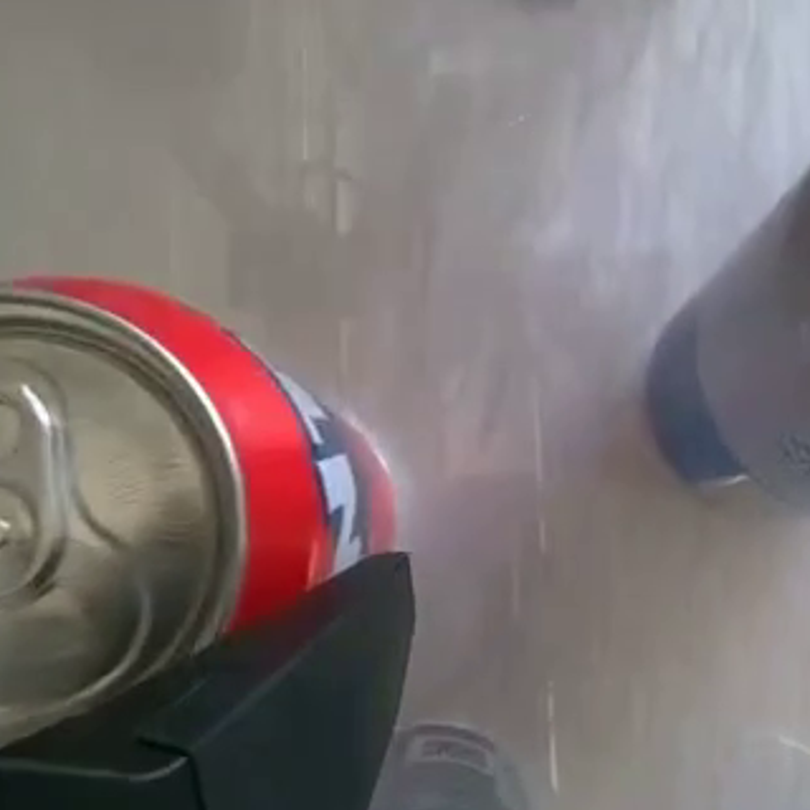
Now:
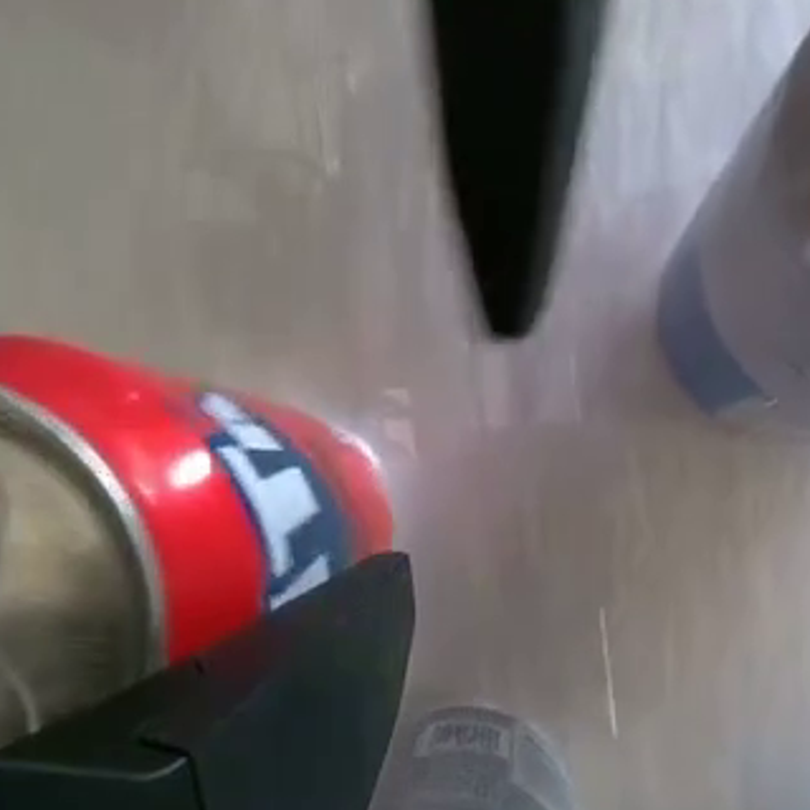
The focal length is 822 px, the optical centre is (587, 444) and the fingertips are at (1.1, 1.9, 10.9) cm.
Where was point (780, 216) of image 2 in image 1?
[779, 319]
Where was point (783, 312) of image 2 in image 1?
[775, 402]
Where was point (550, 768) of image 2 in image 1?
[527, 797]
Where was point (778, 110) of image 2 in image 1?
[782, 228]
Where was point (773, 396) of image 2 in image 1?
[747, 471]
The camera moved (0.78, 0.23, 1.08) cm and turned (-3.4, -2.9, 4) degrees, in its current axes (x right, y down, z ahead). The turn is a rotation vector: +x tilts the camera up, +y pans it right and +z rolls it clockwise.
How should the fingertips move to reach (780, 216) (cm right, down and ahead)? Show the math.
Same point in image 1: (779, 319)
Lens distortion: small
Corrected for the turn = (779, 319) rotated by (3.4, 2.9, -4) degrees = (815, 252)
Shift in y = 252 - 216 = 36 px
Pixels from centre = 252 - 444 = -192 px
Depth = (focal length × move down - pixels from centre × move ahead) / shift = (822 × 0.23 - (-192) × 1.08) / 36 = (189.06 - (-207.36)) / 36 = 396.42 / 36 = 11.0 cm
Right of the camera = (x - centre x) × depth / focal length = (780 - 587) × 11.0 / 822 = 2.6 cm
Down from the camera = (y - centre y) × depth / focal length = (216 - 444) × 11.0 / 822 = -3.1 cm
From the fingertips = (right, down, depth) - fingertips = (2.6, -3.1, 11.0) - (1.1, 1.9, 10.9) = (1.5, -5.0, 0.1) cm
Would the fingertips close on that exact spot? no
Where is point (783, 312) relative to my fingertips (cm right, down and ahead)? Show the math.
Same point in image 1: (775, 402)
Lens distortion: small
Corrected for the turn = (775, 402) rotated by (3.4, 2.9, -4) degrees = (815, 337)
Shift in x = 815 - 783 = 32 px
Pixels from centre = 815 - 587 = 228 px
Depth = (focal length × move right - pixels from centre × move ahead) / shift = (822 × 0.78 - 228 × 1.08) / 32 = (641.16 - 246.24) / 32 = 394.92 / 32 = 12.3 cm
Right of the camera = (x - centre x) × depth / focal length = (783 - 587) × 12.3 / 822 = 2.9 cm
Down from the camera = (y - centre y) × depth / focal length = (312 - 444) × 12.3 / 822 = -2.0 cm
From the fingertips = (right, down, depth) - fingertips = (2.9, -2.0, 12.3) - (1.1, 1.9, 10.9) = (1.8, -3.9, 1.4) cm
Would the fingertips close on that exact spot? no
